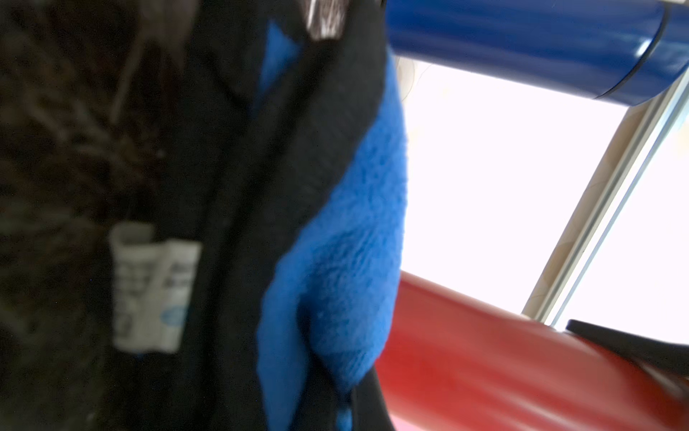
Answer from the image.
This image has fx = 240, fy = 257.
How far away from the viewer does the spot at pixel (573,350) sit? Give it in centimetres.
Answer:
It's 11.4 centimetres away.
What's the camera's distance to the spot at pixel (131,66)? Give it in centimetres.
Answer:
Approximately 4.6 centimetres.
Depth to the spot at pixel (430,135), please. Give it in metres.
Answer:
0.482 metres or so.
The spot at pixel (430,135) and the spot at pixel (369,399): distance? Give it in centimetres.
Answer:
48.7 centimetres or so.
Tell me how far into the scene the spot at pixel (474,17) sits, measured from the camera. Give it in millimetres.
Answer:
194 millimetres, roughly.
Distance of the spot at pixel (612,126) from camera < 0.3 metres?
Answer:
No.
